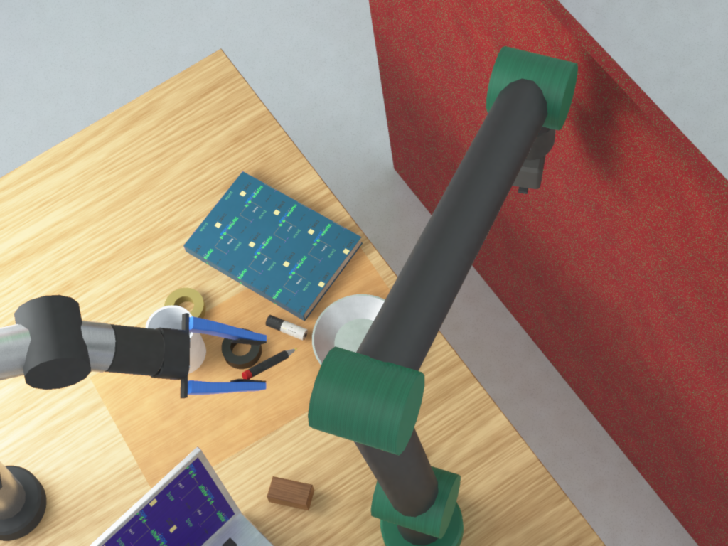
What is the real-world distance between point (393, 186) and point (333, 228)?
2.924 feet

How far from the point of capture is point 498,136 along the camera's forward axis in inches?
71.01

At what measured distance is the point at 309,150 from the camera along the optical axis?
328.4 centimetres

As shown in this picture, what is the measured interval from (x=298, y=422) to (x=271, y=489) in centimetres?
12.1

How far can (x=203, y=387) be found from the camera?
192.9cm

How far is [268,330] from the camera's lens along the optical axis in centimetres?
229.8

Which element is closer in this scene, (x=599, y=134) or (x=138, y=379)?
(x=599, y=134)

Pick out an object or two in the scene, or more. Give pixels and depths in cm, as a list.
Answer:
- marker (267, 364): 200.1 cm
- block (290, 493): 214.4 cm

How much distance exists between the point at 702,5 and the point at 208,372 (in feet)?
5.459

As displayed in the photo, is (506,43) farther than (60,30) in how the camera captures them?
No

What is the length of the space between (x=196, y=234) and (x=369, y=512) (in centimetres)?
53.8

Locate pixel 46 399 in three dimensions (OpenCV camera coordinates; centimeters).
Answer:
(-48.8, 19.4, 228.0)

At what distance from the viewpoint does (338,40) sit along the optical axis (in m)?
3.414

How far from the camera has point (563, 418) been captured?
115.74 inches

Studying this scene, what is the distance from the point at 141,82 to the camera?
11.198ft

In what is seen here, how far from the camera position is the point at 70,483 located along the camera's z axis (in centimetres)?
221.3

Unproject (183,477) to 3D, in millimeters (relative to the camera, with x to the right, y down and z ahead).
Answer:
(-242, 275, 1993)

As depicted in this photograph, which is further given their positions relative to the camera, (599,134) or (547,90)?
(599,134)
